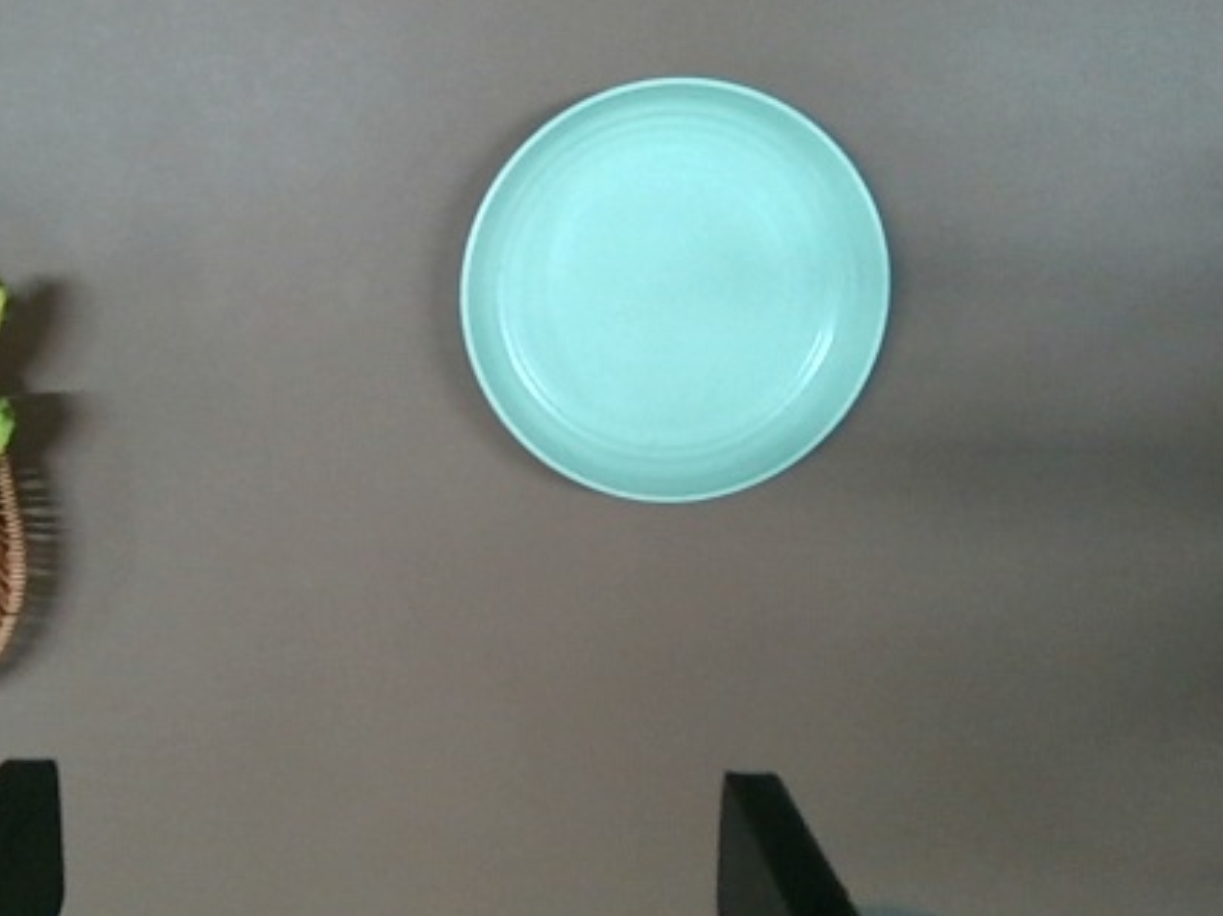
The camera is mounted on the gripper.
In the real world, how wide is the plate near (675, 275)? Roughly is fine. 199 mm
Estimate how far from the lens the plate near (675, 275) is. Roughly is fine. 541 mm
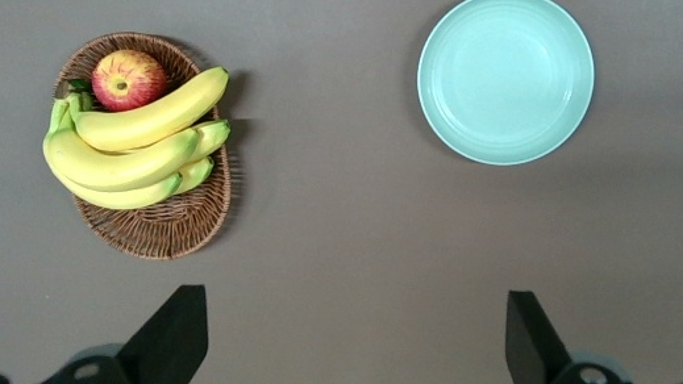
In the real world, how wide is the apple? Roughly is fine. 75 mm
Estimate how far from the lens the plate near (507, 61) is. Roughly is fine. 594 mm
